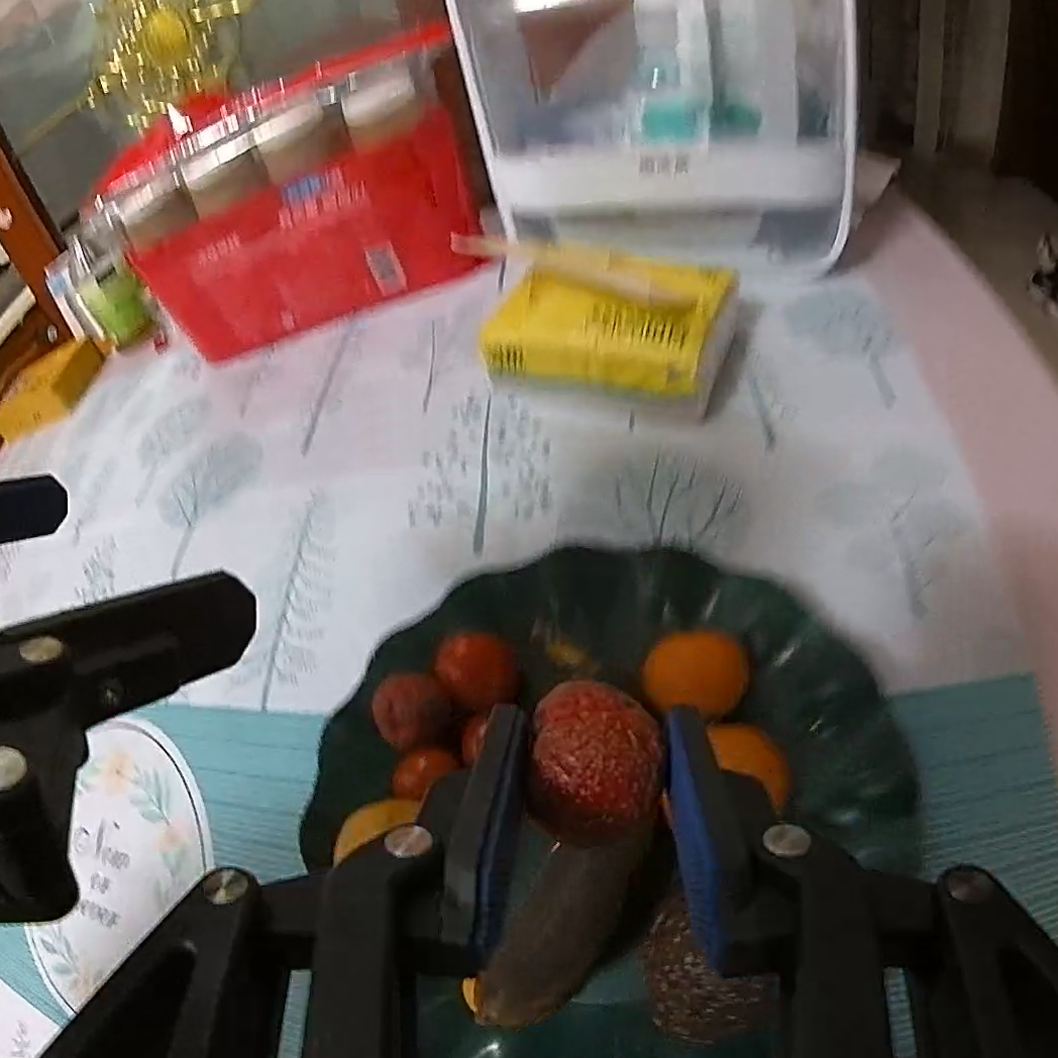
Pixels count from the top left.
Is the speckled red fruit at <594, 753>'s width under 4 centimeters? yes
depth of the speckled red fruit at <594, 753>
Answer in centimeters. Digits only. 10.7
